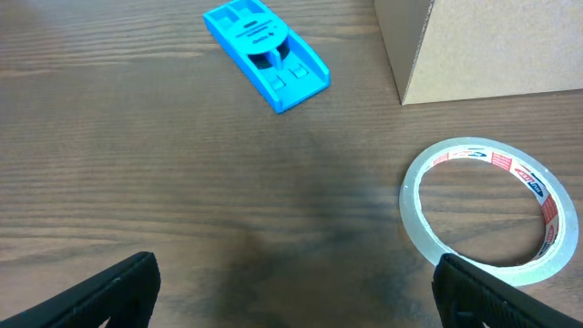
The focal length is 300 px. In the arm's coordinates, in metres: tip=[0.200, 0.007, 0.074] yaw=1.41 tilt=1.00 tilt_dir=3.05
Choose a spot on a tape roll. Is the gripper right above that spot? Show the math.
Tape roll: at (488, 150)
Spot straight below the gripper: (306, 300)
Error right in the image ≈ 0.120 m
Error up in the image ≈ 0.088 m
Image right, in the arm's axes = (cos(yaw), sin(yaw)) = (cos(1.41), sin(1.41)) = (0.160, 0.987)
Image up, in the arm's axes = (-sin(yaw), cos(yaw)) = (-0.987, 0.160)
Move = error right × image right + error up × image up = 0.120 × (0.160, 0.987) + 0.088 × (-0.987, 0.160) = (-0.068, 0.133) m
Goal = tip + move = (0.200, 0.007) + (-0.068, 0.133) = (0.132, 0.140) m
Distance to move = √((-0.068)² + 0.133²) = 0.149 m
Lined up (within 0.02 m)? 0.149 ≥ 0.02, so no
